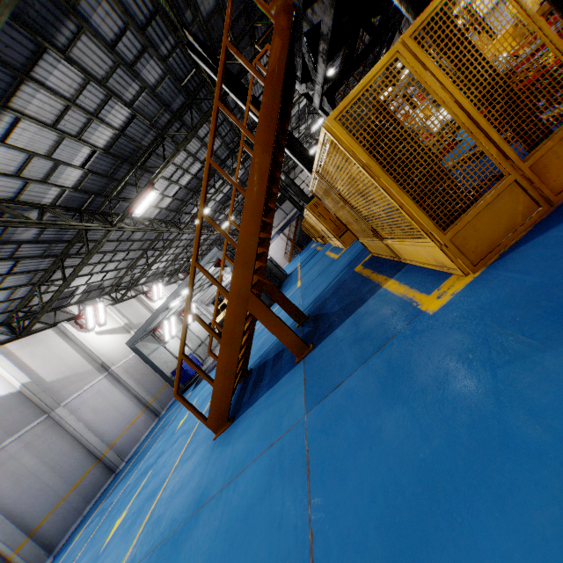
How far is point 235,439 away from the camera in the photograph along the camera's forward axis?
4.73 metres

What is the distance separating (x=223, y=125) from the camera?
16.1m

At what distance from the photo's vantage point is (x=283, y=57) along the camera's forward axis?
451 centimetres

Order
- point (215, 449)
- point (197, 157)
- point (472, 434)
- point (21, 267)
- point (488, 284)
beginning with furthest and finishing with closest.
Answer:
point (197, 157) → point (21, 267) → point (215, 449) → point (488, 284) → point (472, 434)

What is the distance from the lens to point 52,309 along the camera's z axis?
55.3ft

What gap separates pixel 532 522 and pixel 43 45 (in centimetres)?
1099

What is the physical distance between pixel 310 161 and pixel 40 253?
12299mm

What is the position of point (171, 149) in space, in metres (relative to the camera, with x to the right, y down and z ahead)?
(-5.49, -6.54, 13.99)

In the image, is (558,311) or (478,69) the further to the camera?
(478,69)

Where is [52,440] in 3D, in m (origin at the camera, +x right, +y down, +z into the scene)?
(-9.72, 6.73, 11.94)

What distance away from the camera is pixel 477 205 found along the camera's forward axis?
9.57 ft

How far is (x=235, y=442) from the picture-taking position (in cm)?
464

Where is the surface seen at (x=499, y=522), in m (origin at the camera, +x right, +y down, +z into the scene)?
(1.02, 1.13, 1.32)

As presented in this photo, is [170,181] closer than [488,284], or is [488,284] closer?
[488,284]

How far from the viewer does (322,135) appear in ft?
10.4

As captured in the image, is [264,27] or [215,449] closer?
[215,449]

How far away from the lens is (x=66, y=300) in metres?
17.5

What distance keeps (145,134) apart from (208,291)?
22.3m

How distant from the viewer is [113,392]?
15.8m

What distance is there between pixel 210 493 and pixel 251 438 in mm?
848

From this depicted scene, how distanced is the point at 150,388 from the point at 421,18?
801 inches

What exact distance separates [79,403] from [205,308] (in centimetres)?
1871

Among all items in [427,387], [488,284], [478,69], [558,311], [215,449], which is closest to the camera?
[558,311]
